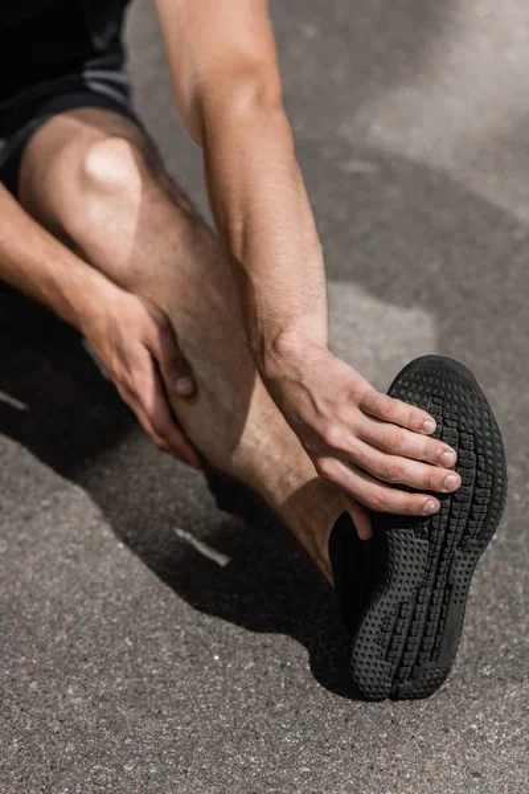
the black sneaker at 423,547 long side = 28 centimeters
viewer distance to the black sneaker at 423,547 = 136 centimeters
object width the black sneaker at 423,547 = 12 centimeters
